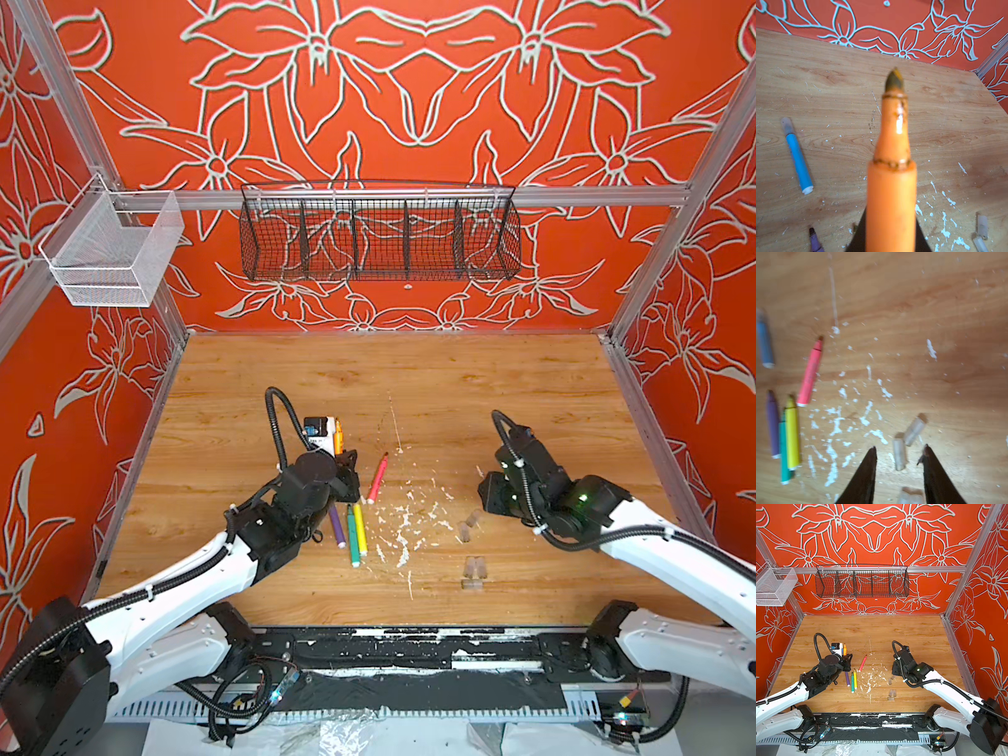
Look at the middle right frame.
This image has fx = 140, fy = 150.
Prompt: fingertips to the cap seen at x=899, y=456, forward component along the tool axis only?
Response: 6.7 cm

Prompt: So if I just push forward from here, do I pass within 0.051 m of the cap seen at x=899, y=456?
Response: no

